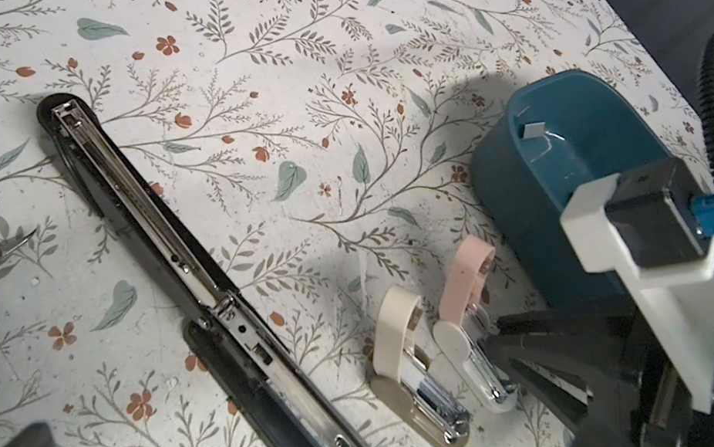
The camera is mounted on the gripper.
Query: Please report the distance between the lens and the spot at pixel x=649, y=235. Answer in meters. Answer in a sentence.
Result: The range from the camera to the spot at pixel x=649, y=235 is 0.221 meters.
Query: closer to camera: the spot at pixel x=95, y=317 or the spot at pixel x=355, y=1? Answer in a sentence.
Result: Of the spot at pixel x=95, y=317 and the spot at pixel x=355, y=1, the lower depth value goes to the spot at pixel x=95, y=317.
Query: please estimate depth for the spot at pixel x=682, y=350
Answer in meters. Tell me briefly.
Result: The depth of the spot at pixel x=682, y=350 is 0.235 meters.
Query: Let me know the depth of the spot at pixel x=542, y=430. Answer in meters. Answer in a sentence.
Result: The spot at pixel x=542, y=430 lies at roughly 0.363 meters from the camera.
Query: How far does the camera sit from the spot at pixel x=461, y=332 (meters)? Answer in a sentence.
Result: The camera's distance to the spot at pixel x=461, y=332 comes out to 0.329 meters.
